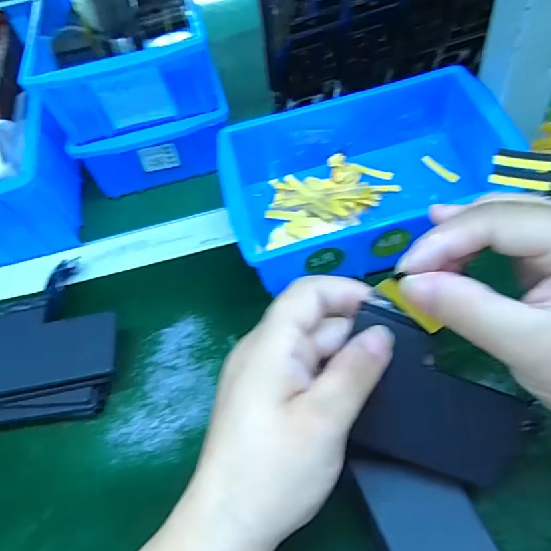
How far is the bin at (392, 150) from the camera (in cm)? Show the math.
Endpoints: (228, 219), (527, 140)
Physical size: about 23.6 cm
Size in the image = sqrt((527 - 228)^2 + (219 - 140)^2) = 309 px
Focal length: about 480 px
Depth = focal length * physical size / size in the image = 480 * 23.6 / 309 = 36.7 cm
